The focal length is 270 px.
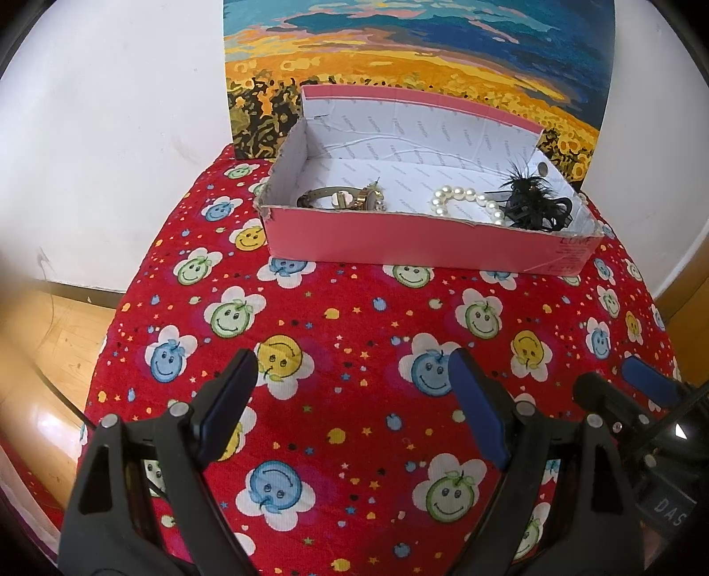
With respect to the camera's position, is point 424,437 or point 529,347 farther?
point 529,347

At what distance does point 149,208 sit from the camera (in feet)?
1.368

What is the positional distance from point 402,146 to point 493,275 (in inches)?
7.09

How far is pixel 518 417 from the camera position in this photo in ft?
0.207

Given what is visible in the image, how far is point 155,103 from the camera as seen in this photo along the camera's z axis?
263 mm

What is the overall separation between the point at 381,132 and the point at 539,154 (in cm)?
19.3

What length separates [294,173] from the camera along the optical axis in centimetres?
24.4

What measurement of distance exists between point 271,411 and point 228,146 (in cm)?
35.4

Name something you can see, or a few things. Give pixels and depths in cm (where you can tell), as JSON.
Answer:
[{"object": "sunflower-field painting", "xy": [416, 61], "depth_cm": 20.9}, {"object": "pearl bracelet", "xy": [465, 202]}, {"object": "gold watch", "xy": [341, 199], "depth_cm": 22.1}, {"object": "red smiley-flower cloth", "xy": [354, 319], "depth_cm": 16.3}, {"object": "pink cardboard box", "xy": [425, 241], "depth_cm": 16.8}]

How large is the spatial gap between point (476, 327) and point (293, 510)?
0.497 feet

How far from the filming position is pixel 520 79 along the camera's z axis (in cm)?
20.0

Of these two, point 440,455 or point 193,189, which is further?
point 193,189

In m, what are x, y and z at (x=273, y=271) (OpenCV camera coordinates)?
(-0.054, -0.008, 0.185)

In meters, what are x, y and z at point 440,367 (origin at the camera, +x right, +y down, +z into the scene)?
(0.052, 0.049, 0.146)

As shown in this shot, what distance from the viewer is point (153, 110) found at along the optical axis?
0.272 metres

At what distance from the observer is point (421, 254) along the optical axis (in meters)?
0.180

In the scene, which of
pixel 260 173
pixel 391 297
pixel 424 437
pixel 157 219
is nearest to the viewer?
pixel 424 437

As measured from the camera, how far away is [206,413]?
66 mm
